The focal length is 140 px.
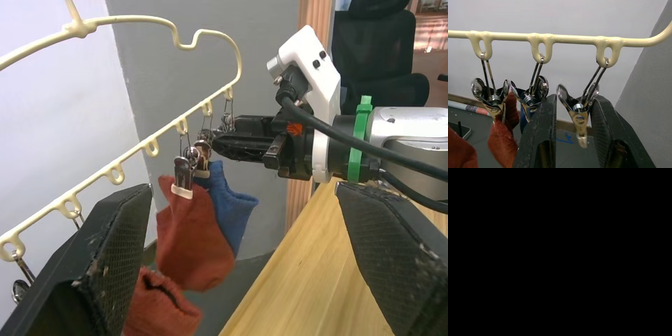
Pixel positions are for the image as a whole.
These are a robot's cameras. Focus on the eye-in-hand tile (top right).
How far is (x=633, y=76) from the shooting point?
0.76m

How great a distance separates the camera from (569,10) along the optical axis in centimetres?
68.4

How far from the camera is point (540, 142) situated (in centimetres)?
6.0

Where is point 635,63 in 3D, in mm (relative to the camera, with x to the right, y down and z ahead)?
(419, -106, 752)

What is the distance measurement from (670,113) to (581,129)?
61.0 cm

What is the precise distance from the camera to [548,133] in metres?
0.06

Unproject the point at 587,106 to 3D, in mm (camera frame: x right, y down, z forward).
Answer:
(18, 16, 92)

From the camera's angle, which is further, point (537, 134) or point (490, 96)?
point (490, 96)

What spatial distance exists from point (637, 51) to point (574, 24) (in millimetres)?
364

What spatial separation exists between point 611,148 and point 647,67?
0.73m

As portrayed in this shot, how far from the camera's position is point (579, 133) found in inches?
4.37

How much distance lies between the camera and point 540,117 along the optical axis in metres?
0.07

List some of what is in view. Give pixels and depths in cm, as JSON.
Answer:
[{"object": "bare metal clip", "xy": [579, 117], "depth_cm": 9.5}]

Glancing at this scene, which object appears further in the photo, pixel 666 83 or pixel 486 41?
pixel 666 83

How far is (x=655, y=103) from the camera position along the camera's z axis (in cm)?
60.2

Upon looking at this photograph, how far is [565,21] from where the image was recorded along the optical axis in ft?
2.33

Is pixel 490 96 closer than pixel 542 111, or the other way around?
pixel 542 111
